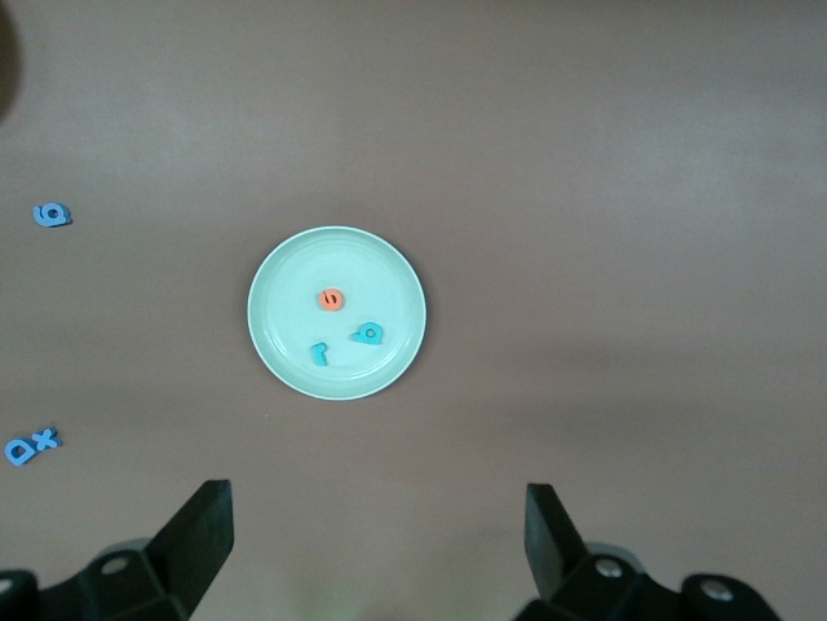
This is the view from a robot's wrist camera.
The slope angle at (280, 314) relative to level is 12 deg.
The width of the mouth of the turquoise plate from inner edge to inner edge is 18.7 centimeters.
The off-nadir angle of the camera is 10 deg.
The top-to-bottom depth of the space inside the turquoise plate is 2.0 centimeters.
